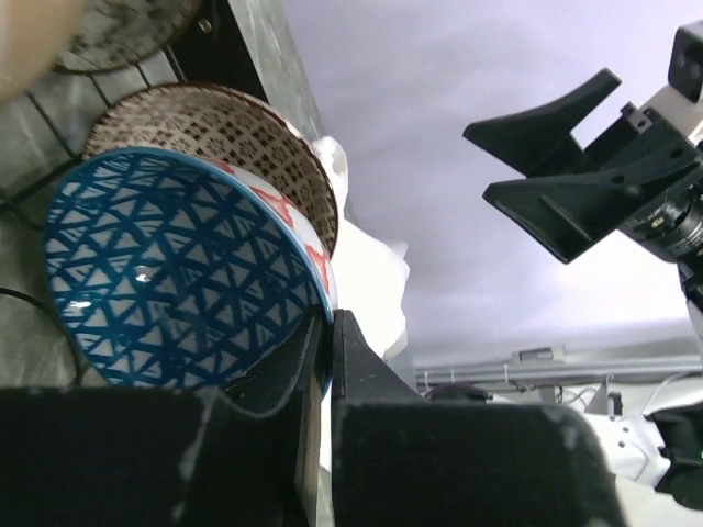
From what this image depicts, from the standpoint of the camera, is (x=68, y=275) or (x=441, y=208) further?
(x=441, y=208)

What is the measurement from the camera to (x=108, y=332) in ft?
0.577

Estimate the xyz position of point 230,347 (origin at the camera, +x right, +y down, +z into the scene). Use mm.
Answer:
(-50, 34, 178)

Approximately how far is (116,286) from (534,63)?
1.747 ft

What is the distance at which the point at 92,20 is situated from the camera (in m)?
0.175

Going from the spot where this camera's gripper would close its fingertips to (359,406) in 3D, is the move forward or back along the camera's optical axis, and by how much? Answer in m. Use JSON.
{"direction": "back", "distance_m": 0.116}

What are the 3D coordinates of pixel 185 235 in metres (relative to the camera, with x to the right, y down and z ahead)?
(-0.066, -0.012, 0.172)

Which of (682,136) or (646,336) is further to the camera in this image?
(646,336)

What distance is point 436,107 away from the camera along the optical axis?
56.4 cm

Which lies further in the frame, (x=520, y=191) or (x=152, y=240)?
(x=520, y=191)

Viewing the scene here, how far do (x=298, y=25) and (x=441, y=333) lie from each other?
1.971 ft

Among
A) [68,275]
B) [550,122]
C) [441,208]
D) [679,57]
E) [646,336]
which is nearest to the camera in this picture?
[68,275]

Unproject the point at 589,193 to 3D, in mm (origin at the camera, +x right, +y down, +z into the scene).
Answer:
(157, -48, 281)

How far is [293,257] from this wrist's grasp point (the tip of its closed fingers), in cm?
3.0

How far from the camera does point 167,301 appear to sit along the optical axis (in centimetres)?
18.1

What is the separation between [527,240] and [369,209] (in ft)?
0.856

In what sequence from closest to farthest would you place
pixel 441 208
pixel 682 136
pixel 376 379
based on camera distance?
pixel 376 379 → pixel 682 136 → pixel 441 208

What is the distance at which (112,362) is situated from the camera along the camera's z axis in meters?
0.176

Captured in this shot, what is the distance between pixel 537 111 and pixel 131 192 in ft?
1.052

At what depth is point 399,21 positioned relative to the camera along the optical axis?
0.504m

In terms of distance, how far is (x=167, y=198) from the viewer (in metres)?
0.160

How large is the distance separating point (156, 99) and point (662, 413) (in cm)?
61.2

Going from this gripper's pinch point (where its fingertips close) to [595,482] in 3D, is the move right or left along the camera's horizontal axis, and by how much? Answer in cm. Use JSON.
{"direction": "right", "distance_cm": 2.3}

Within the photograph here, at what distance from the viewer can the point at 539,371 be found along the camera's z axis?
2.785ft

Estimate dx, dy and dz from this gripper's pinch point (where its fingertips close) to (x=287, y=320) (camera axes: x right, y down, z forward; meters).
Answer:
(-0.019, 0.003, 0.020)

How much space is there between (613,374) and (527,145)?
642 mm

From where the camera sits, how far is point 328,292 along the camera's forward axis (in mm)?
133
